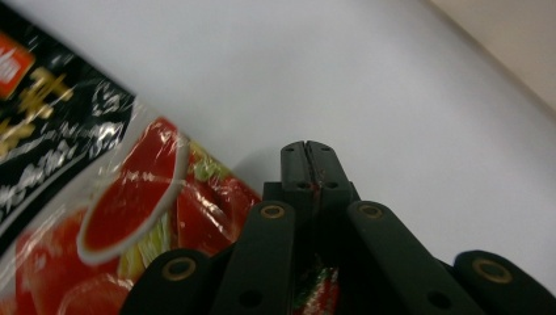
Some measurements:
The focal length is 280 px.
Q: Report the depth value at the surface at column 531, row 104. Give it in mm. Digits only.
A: 152
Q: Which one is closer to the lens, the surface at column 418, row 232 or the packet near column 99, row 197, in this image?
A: packet near column 99, row 197
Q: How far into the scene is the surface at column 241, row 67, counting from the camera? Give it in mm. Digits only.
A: 137
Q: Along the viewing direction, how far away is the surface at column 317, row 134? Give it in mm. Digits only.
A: 132
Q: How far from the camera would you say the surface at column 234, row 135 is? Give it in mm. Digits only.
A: 127
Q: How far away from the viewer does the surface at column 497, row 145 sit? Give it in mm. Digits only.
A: 142
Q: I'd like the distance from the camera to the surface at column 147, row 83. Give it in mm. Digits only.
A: 129
